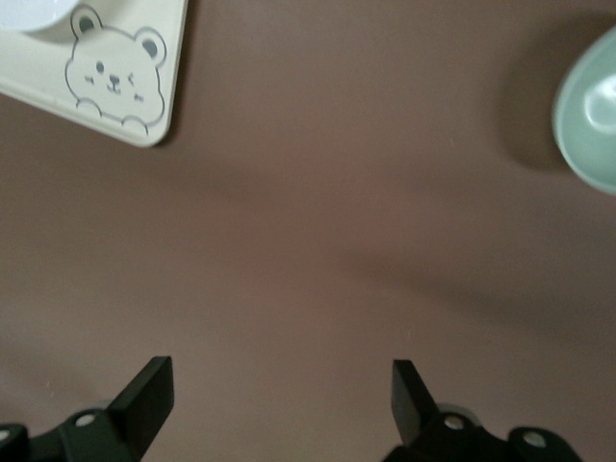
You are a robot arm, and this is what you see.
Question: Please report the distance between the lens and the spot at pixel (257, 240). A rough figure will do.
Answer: It's about 0.41 m away.

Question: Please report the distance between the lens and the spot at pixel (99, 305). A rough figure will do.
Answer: It's about 0.50 m away.

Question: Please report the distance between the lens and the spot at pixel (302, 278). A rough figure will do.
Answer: It's about 0.41 m away.

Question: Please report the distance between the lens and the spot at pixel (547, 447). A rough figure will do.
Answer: It's about 0.09 m away.

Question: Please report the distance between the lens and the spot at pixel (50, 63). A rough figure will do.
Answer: It's about 0.38 m away.

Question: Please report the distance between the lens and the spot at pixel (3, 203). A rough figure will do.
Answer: It's about 0.47 m away.

